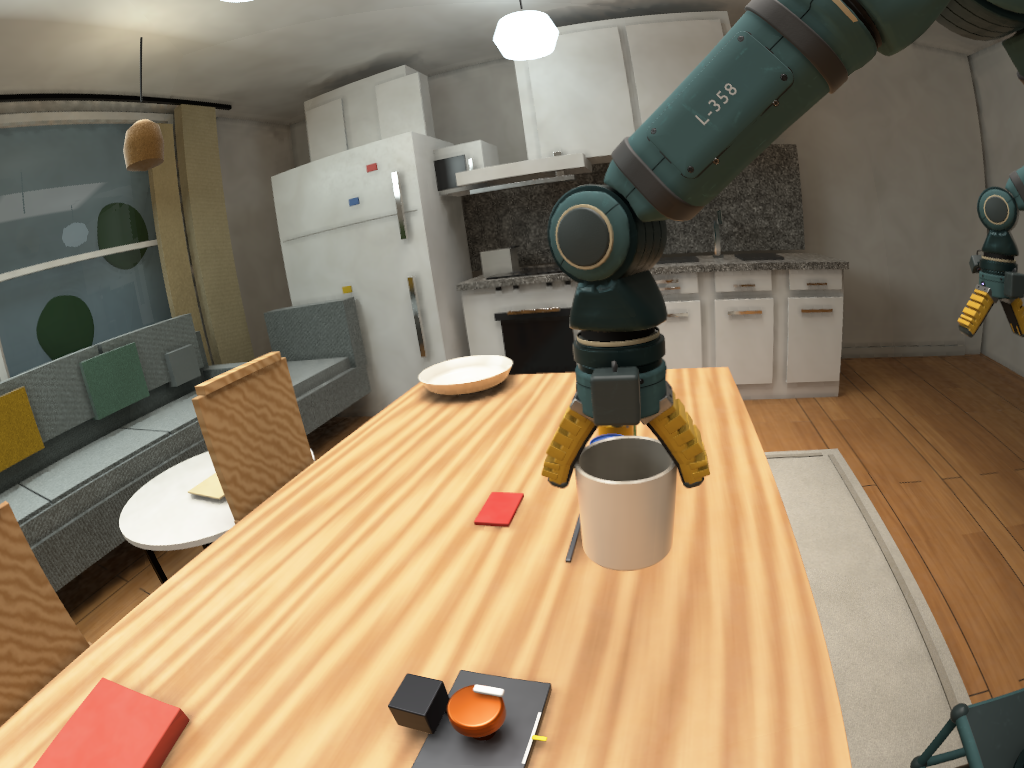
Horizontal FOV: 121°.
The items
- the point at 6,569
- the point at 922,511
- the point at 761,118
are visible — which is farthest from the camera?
the point at 922,511

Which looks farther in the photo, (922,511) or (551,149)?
(551,149)

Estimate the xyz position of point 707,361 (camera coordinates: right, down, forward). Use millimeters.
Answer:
(1245, -143, 2929)

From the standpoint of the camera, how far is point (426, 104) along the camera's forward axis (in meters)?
3.27

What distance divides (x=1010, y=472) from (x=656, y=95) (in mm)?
2956

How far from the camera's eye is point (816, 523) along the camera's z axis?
1.62 meters

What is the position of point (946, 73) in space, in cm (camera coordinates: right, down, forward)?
(362.7, -259.2, 228.3)

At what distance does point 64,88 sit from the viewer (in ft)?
5.29

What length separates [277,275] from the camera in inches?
161.52

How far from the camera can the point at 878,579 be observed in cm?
124.2

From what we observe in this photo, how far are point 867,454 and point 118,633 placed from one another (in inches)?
112.50

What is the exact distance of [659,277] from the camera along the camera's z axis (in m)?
2.82

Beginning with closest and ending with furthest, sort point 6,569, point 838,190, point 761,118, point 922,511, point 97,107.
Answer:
point 761,118 < point 6,569 < point 922,511 < point 97,107 < point 838,190

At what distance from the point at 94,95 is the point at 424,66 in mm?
2533

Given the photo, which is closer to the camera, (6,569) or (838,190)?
(6,569)

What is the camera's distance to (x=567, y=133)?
281.4cm

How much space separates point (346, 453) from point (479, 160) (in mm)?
2556

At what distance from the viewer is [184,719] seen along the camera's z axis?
36.7cm

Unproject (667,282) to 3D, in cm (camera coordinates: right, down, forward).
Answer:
(94.3, -61.5, 280.5)

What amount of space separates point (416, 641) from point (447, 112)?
4.13m

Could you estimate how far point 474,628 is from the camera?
1.730 feet

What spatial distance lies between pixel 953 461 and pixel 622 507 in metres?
2.58

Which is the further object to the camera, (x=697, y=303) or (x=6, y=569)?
(x=697, y=303)
